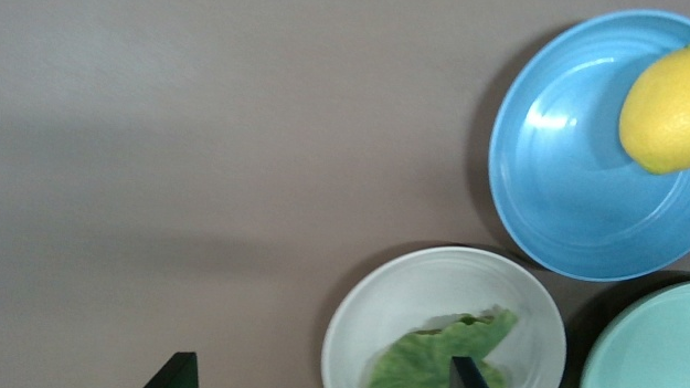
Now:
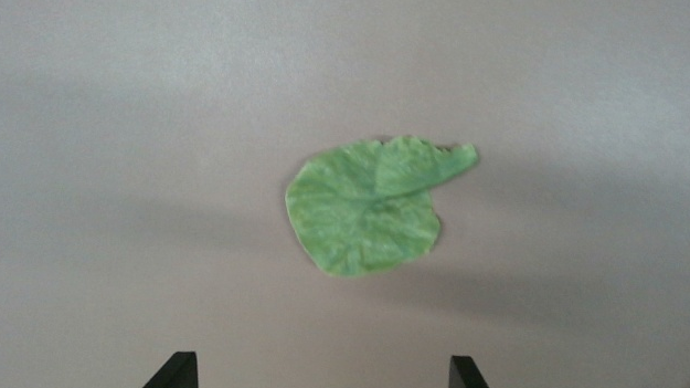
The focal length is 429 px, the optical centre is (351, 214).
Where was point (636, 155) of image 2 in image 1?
[200, 94]
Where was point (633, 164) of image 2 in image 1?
[199, 103]
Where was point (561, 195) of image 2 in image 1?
[138, 139]
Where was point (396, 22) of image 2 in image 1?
out of view
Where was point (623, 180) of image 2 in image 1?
[194, 120]
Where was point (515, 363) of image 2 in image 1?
[140, 316]
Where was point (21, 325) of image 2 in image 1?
out of view
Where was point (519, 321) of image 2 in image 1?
[132, 272]
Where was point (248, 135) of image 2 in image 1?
out of view
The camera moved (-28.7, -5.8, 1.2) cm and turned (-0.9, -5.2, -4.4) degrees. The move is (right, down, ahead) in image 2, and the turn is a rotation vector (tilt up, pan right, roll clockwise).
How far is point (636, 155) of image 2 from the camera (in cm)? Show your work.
In image 1: (200, 94)
Lens distortion: small
With the camera's turn undone = (200, 94) rotated by (0.9, 5.2, 4.4) degrees = (251, 80)
Parallax in x = 251 - 636 = -385 px
Pixels from centre = 251 - 351 = -100 px
Depth = (focal length · move right - pixels from centre · move ahead) / parallax = (429 · (-28.7) - (-100) · 1.2) / (-385) = (-12312.3 - (-120)) / (-385) = -12192.3 / (-385) = 31.7 cm
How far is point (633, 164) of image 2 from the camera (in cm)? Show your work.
In image 1: (199, 103)
Lens distortion: small
With the camera's turn undone = (199, 103) rotated by (0.9, 5.2, 4.4) degrees = (250, 89)
Parallax in x = 250 - 633 = -383 px
Pixels from centre = 250 - 351 = -101 px
Depth = (focal length · move right - pixels from centre · move ahead) / parallax = (429 · (-28.7) - (-101) · 1.2) / (-383) = (-12312.3 - (-121.2)) / (-383) = -12191.1 / (-383) = 31.8 cm
